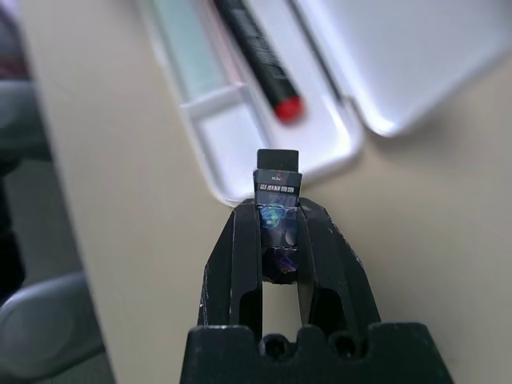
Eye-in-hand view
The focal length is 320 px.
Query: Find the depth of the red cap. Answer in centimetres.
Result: Close to 16.8cm.
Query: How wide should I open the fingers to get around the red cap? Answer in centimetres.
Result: 1.4cm or so.
